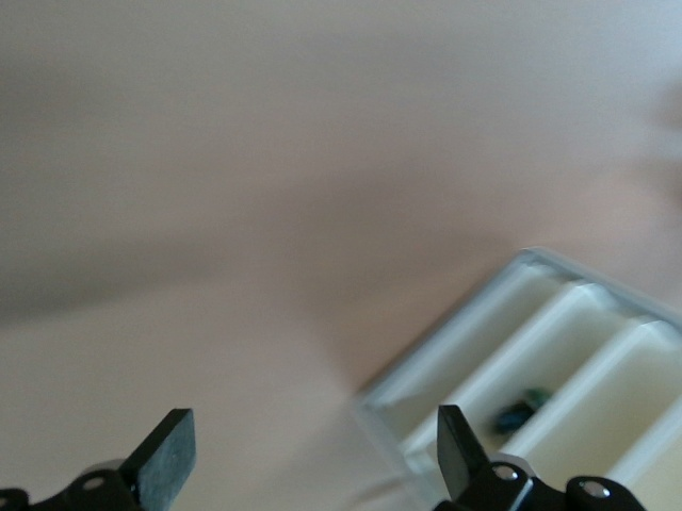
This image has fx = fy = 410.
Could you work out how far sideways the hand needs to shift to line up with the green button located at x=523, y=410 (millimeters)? right: 216 millimeters
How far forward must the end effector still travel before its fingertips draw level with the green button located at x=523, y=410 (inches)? 11.7 inches
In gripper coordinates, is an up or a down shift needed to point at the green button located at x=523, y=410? down
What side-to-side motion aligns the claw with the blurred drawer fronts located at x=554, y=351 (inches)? right: 10.0 inches
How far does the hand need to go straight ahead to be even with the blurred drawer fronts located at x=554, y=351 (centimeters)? 30.6 centimeters
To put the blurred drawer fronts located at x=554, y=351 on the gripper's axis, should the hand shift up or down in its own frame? down
